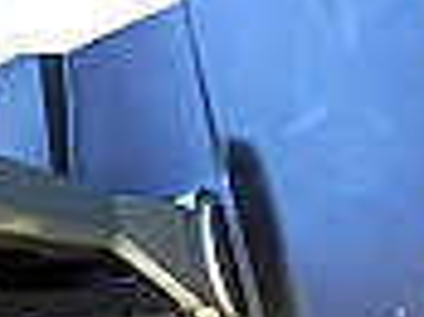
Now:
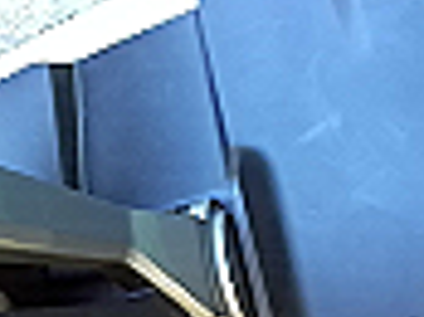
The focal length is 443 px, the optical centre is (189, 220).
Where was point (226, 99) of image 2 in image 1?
[216, 92]
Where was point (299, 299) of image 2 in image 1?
[287, 290]
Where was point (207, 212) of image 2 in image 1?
[195, 202]
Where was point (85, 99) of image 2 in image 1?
[74, 92]
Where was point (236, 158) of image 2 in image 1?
[225, 149]
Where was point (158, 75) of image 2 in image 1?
[147, 67]
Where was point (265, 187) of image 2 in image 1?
[254, 179]
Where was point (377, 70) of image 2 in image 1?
[364, 63]
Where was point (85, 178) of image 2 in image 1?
[75, 169]
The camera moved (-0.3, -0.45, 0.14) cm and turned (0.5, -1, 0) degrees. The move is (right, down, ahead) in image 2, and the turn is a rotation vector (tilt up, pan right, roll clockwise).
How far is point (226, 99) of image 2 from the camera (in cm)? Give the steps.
Same point in image 1: (216, 92)
Lens distortion: small
Corrected for the turn = (216, 92) rotated by (-0.5, 1, 0) degrees = (224, 96)
Parallax in y = 96 − 99 = -3 px, too small to triangulate
Estimated depth ≈ 43.1 cm
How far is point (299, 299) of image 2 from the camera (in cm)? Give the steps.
Same point in image 1: (287, 290)
Lens distortion: small
Corrected for the turn = (287, 290) rotated by (-0.5, 1, 0) degrees = (295, 294)
Parallax in y = 294 − 299 = -5 px, too small to triangulate
Estimated depth ≈ 37.3 cm
